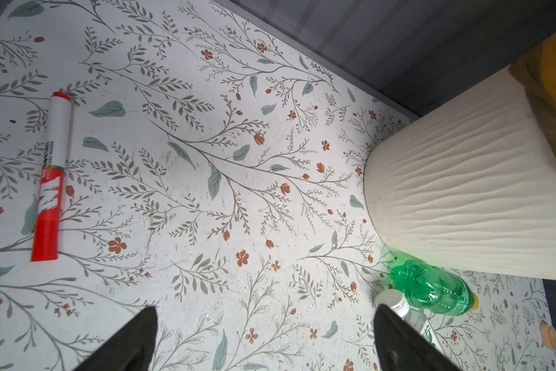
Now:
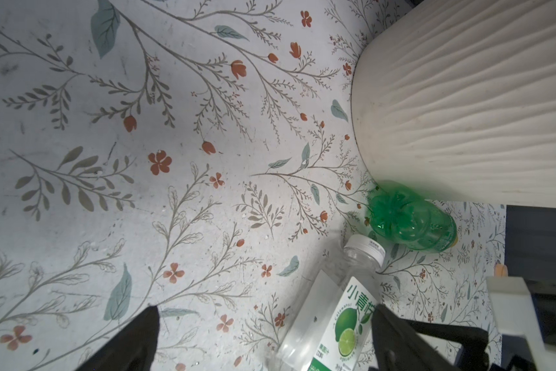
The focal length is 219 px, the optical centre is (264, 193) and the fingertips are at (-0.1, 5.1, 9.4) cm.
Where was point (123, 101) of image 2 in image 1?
[223, 222]
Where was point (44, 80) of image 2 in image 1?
[186, 219]
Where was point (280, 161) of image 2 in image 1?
[317, 246]
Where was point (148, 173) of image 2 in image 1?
[236, 266]
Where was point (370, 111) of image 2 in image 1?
[380, 203]
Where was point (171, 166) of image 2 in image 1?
[248, 260]
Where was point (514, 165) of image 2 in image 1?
[490, 250]
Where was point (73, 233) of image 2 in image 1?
[197, 309]
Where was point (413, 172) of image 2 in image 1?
[420, 248]
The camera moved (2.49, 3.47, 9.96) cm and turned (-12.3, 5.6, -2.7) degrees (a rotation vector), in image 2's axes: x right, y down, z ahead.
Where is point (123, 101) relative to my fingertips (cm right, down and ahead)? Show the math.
Match in image 1: (223, 222)
Lens distortion: small
With the camera's turn undone = (223, 222) rotated by (12.3, -5.6, 2.7) degrees = (200, 172)
Disparity in x = 200 - 123 = 77 px
Pixels from centre = 200 - 264 = -64 px
Depth = (focal length * move right - pixels from centre * move ahead) / disparity = (219 * 2.49 - (-64) * 9.96) / 77 = (545.31 - (-637.44)) / 77 = 1182.75 / 77 = 15.4 cm
Right of the camera ≈ -9.9 cm
Down from the camera ≈ -6.0 cm
From the fingertips = (right, down, depth) - fingertips = (-9.9, -6.0, 15.4) - (-0.1, 5.1, 9.4) = (-9.8, -11.1, 6.0) cm
If I closed now, would that point be between the fingertips? no
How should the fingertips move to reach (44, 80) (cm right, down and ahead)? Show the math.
Match in image 1: (186, 219)
Lens distortion: small
With the camera's turn undone = (186, 219) rotated by (12.3, -5.6, 2.7) degrees = (161, 167)
Disparity in x = 161 - 44 = 117 px
Pixels from centre = 161 - 264 = -103 px
Depth = (focal length * move right - pixels from centre * move ahead) / disparity = (219 * 2.49 - (-103) * 9.96) / 117 = (545.31 - (-1025.88)) / 117 = 1571.19 / 117 = 13.4 cm
Right of the camera ≈ -13.5 cm
Down from the camera ≈ -6.5 cm
From the fingertips = (right, down, depth) - fingertips = (-13.5, -6.5, 13.4) - (-0.1, 5.1, 9.4) = (-13.4, -11.6, 4.0) cm
If I closed now, would that point be between the fingertips? no
